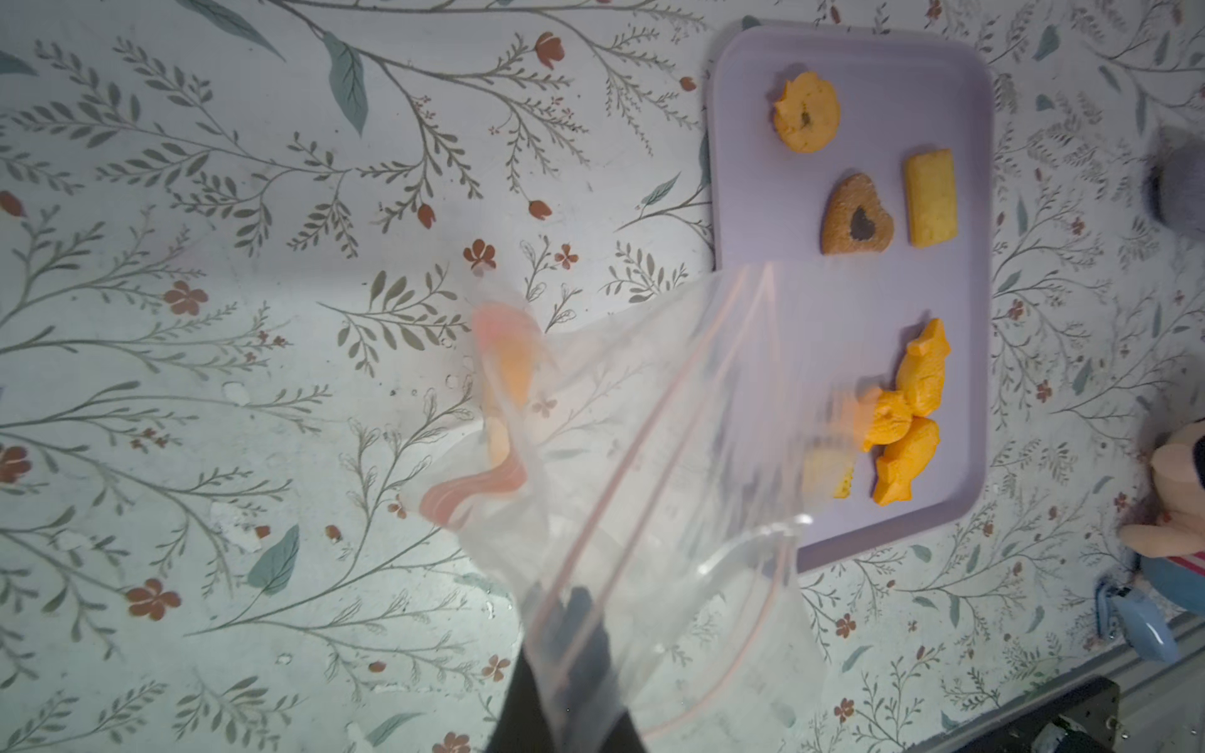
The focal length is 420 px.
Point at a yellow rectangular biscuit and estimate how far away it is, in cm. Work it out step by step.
Location: (930, 200)
Edges: (906, 201), (956, 196)
Size in the image = √((956 − 906)² + (201 − 196)²) = 50 px
Physical size ≈ 3.4 cm
Depth = focal length × physical size / size in the image = 420 × 3.4 / 50 = 28.6 cm
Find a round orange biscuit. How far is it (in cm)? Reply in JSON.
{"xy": [805, 111], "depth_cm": 24.0}
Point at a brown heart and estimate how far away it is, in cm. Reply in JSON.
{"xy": [855, 214], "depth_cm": 26.0}
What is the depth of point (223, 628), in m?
0.196
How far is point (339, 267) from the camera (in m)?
0.195
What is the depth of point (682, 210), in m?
0.237
